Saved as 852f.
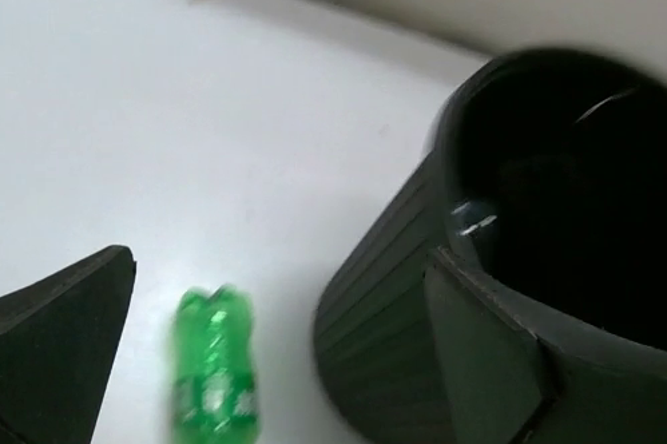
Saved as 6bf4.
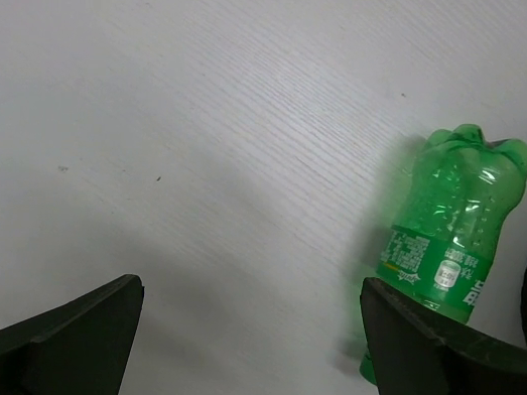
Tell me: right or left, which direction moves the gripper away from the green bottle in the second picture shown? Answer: Left
